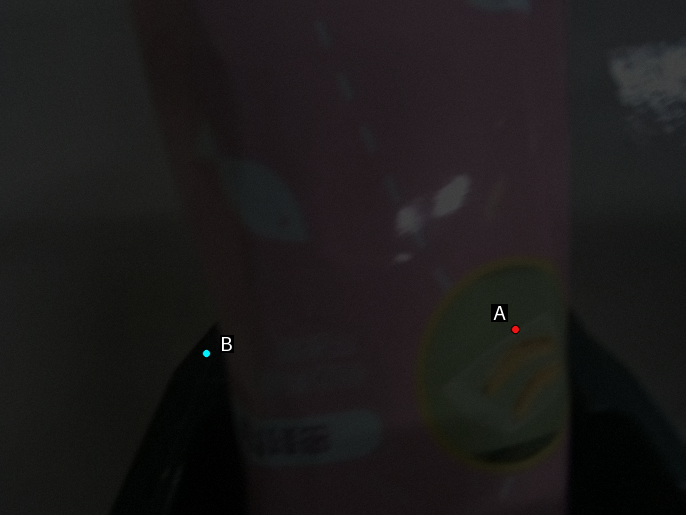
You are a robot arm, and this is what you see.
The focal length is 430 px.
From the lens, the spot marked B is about 0.071 metres away.
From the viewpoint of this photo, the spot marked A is 0.059 metres away.
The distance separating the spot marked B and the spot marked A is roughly 0.049 metres.
